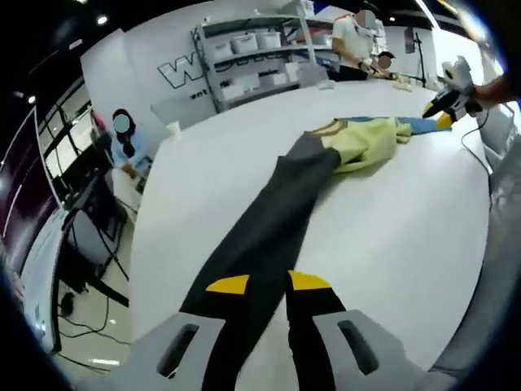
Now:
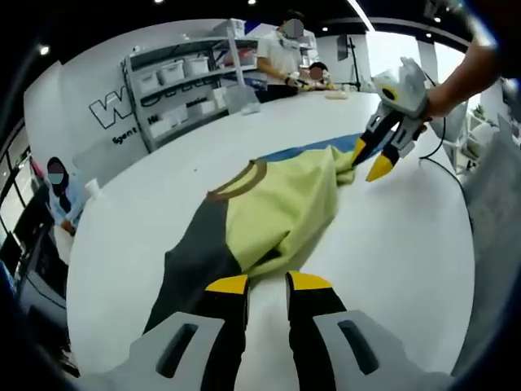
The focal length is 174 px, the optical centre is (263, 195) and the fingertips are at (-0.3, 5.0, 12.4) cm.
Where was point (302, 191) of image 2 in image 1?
[374, 135]
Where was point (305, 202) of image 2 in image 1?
[376, 139]
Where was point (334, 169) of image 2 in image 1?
[395, 131]
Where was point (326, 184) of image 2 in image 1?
[389, 136]
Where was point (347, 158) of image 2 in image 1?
[405, 127]
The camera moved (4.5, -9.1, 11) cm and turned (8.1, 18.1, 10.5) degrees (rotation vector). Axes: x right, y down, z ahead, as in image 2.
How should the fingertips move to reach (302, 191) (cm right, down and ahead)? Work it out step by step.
Same point in image 1: (374, 135)
Lens distortion: too large to triangulate
Depth by eye ≈ 20.1 cm
Right of the camera = (x - centre x) · depth / focal length = (302 - 263) · 20.1 / 174 = 4.5 cm
Down from the camera = (y - centre y) · depth / focal length = (191 - 195) · 20.1 / 174 = -0.5 cm
Offset = (right, down, depth) - fingertips = (4.5, -0.5, 20.1) - (-0.3, 5.0, 12.4) = (4.8, -5.5, 7.7) cm
Between the fingers? no
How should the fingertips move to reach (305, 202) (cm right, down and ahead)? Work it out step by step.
Same point in image 1: (376, 139)
Lens distortion: too large to triangulate
Depth by eye ≈ 18.2 cm
Right of the camera = (x - centre x) · depth / focal length = (305 - 263) · 18.2 / 174 = 4.4 cm
Down from the camera = (y - centre y) · depth / focal length = (202 - 195) · 18.2 / 174 = 0.7 cm
Offset = (right, down, depth) - fingertips = (4.4, 0.7, 18.2) - (-0.3, 5.0, 12.4) = (4.7, -4.3, 5.8) cm
Between the fingers? no
